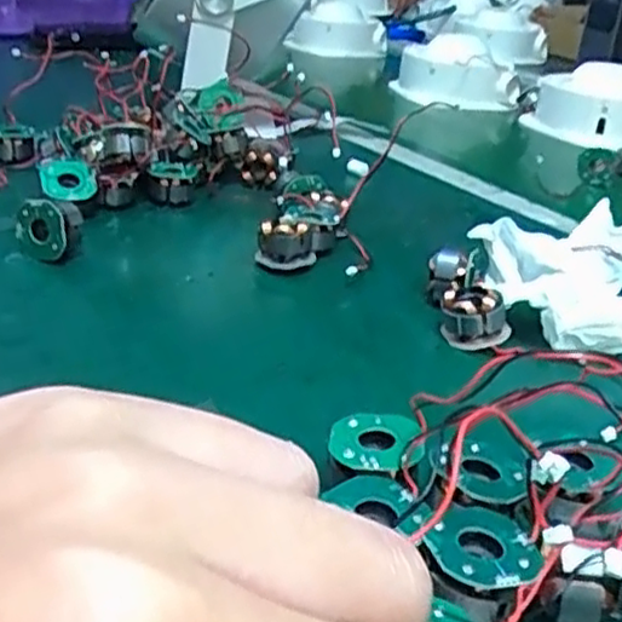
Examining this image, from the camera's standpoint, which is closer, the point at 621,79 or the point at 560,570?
the point at 560,570

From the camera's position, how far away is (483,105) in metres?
0.866

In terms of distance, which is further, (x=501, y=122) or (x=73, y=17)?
(x=73, y=17)

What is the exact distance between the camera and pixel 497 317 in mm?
361

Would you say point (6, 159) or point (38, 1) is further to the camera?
point (38, 1)

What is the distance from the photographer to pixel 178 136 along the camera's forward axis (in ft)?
1.618

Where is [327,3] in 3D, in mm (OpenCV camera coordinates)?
(26, -492, 1229)

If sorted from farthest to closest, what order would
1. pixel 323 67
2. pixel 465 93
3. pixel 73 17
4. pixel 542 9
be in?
pixel 542 9, pixel 323 67, pixel 73 17, pixel 465 93

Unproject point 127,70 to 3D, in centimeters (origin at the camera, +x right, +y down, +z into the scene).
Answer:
(-13.5, -17.7, 56.6)

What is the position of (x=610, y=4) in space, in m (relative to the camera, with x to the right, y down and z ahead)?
(0.360, -0.368, 0.931)

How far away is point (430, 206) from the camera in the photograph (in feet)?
1.775

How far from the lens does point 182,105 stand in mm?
512

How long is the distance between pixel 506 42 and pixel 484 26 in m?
0.044

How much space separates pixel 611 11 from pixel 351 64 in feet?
1.155

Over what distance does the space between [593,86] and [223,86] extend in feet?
1.438

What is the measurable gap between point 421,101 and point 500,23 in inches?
13.47

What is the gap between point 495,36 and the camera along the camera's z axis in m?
1.121

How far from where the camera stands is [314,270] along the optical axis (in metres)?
0.428

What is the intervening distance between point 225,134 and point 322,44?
2.147ft

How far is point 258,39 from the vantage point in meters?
0.610

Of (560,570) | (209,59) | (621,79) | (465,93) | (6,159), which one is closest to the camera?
(560,570)

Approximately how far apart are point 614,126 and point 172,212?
482 millimetres

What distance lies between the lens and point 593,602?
212 mm
